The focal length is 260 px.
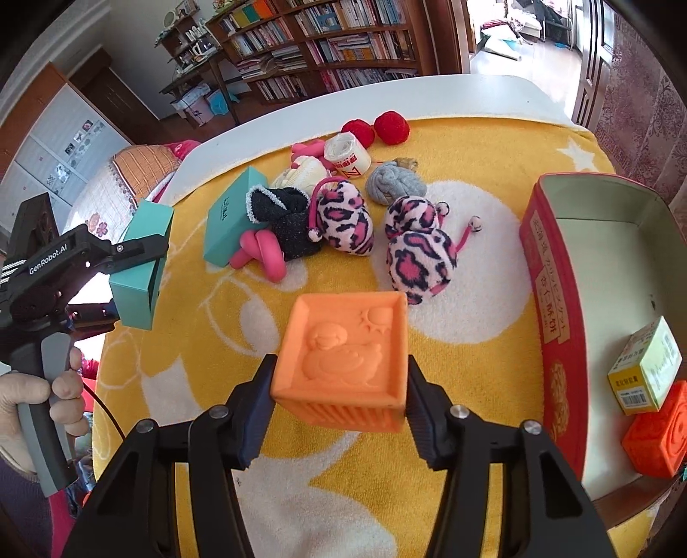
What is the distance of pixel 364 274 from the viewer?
21.3 cm

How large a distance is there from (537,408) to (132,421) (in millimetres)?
429

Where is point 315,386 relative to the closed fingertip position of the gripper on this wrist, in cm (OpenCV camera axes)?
(-1.0, -0.2, -3.8)

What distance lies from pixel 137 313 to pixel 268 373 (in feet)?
0.482

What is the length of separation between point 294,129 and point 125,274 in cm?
34.7

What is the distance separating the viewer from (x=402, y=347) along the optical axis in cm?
10.0

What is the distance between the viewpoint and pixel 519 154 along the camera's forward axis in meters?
0.206

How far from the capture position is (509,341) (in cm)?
15.3

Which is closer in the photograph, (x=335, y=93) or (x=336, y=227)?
(x=336, y=227)

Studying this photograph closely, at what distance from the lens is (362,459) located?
0.154m

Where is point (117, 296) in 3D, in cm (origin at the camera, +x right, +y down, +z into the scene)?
(-15.8, 0.3, 13.9)

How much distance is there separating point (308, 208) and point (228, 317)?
0.424ft

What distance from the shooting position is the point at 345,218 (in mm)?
183

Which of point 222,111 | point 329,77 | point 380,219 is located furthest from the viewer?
point 222,111

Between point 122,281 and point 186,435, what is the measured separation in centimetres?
12.7

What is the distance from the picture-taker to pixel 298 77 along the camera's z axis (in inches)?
57.98

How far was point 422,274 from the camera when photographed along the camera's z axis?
155 millimetres

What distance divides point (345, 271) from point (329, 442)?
13.6 centimetres

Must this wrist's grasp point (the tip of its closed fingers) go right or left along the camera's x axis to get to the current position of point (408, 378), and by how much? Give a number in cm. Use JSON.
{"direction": "right", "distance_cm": 2.5}

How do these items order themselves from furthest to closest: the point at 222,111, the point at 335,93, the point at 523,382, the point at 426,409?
the point at 222,111 → the point at 335,93 → the point at 523,382 → the point at 426,409

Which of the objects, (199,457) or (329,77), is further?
(329,77)

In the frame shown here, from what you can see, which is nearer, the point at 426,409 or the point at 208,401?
the point at 426,409

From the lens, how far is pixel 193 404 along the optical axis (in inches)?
8.46

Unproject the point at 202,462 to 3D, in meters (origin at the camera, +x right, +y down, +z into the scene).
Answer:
(-0.036, 0.045, 0.052)

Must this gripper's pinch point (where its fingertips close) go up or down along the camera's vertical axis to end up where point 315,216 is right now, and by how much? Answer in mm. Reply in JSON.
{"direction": "up", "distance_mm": 96}

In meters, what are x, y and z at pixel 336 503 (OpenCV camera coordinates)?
(-0.001, 0.149, 0.143)

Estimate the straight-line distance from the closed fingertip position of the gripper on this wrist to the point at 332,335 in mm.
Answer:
27
